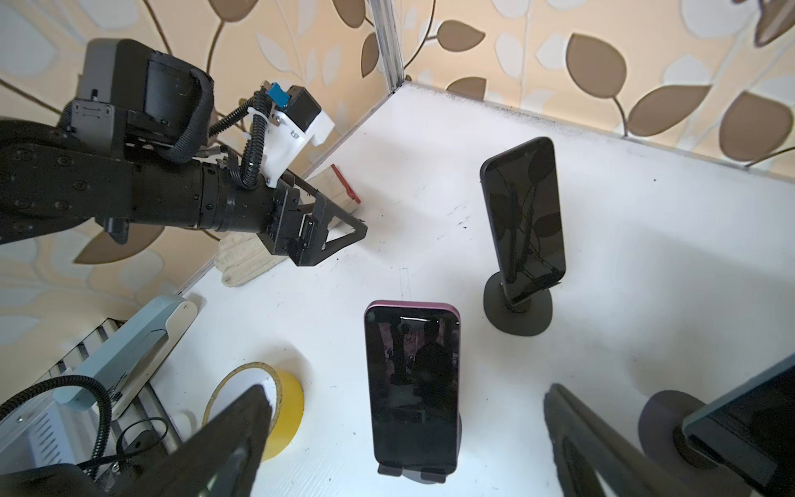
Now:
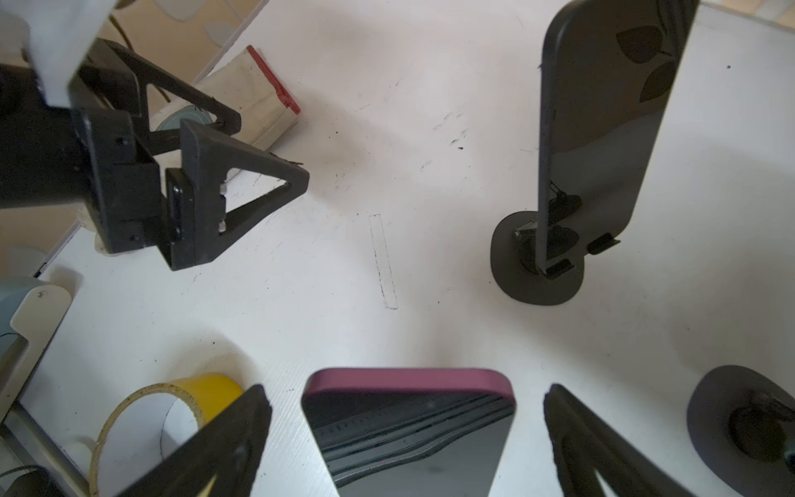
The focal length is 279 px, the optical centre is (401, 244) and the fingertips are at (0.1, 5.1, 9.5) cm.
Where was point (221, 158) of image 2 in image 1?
[332, 210]
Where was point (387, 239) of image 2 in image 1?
[411, 285]
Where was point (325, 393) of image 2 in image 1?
[377, 306]
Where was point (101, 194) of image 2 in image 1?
[280, 223]
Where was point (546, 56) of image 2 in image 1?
[481, 176]
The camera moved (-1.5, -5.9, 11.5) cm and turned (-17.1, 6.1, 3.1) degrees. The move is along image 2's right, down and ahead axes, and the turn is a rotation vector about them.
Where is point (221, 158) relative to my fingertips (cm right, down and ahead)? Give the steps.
Match in image 1: (332, 210)
Lens distortion: small
With the camera's turn undone = (332, 210) rotated by (17.1, -6.1, -3.1) degrees = (287, 122)
Disparity in x = 287 - 221 = 66 px
Pixels from centre = 287 - 401 = -114 px
Depth = (focal length * move right - pixels from centre * move ahead) / disparity = (279 * (-1.5) - (-114) * 11.5) / 66 = (-418.5 - (-1311)) / 66 = 892.5 / 66 = 13.5 cm
Right of the camera ~ -8.8 cm
Down from the camera ~ -3.9 cm
Offset = (right, down, depth) - fingertips = (-8.8, -3.9, 13.5) - (0.1, 5.1, 9.5) = (-8.9, -9.0, 4.0) cm
Between the fingers? no
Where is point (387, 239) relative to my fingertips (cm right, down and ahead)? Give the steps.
Match in image 1: (411, 285)
Lens distortion: small, but non-square pixels can throw off triangulation
Depth by eye ~ 26.9 cm
Right of the camera = (x - centre x) * depth / focal length = (387 - 401) * 26.9 / 279 = -1.3 cm
Down from the camera = (y - centre y) * depth / focal length = (239 - 244) * 26.9 / 279 = -0.5 cm
Offset = (right, down, depth) - fingertips = (-1.3, -0.5, 26.9) - (0.1, 5.1, 9.5) = (-1.4, -5.6, 17.4) cm
Between the fingers? no
